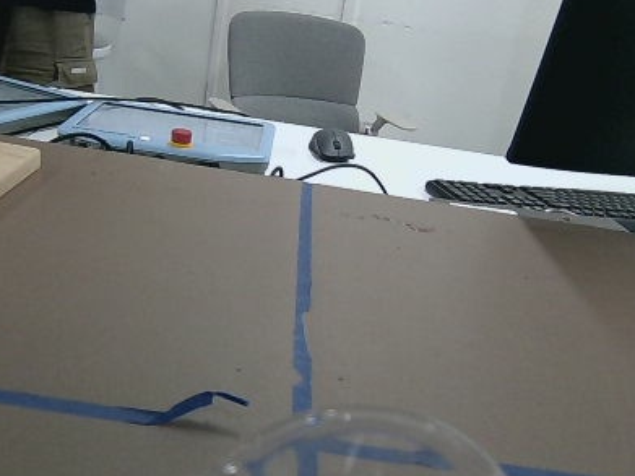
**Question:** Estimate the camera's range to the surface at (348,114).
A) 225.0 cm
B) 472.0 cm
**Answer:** A

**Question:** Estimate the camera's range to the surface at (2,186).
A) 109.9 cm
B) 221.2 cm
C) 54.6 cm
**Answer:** C

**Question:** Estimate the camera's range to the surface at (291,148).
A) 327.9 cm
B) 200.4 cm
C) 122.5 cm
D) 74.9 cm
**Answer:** C

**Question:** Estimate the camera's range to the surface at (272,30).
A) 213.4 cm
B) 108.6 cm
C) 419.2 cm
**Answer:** A

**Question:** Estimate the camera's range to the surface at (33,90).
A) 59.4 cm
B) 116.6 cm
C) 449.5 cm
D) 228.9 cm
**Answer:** B

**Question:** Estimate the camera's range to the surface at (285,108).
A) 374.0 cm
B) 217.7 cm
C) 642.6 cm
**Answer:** B

